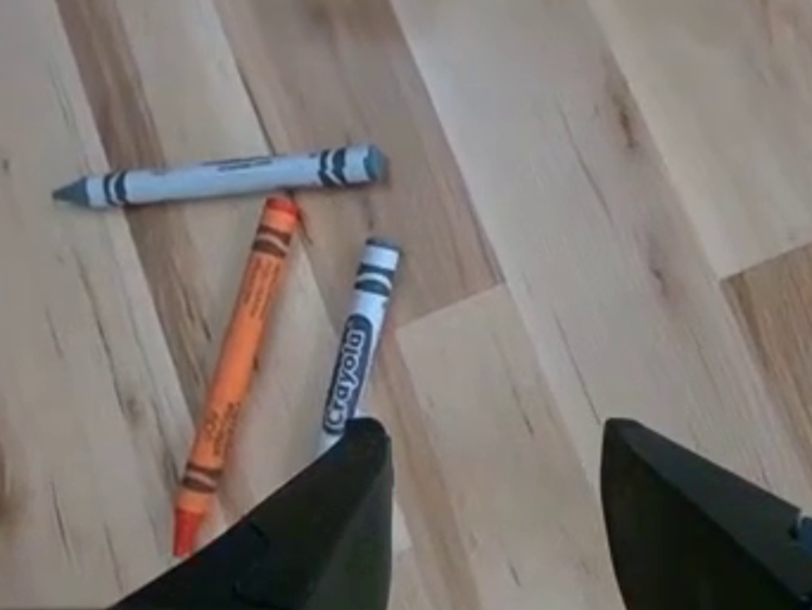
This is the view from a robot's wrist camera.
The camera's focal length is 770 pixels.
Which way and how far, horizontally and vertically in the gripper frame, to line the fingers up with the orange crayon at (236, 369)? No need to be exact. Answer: left by 6cm; down by 2cm
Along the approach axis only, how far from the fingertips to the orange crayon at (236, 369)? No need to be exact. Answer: 8cm
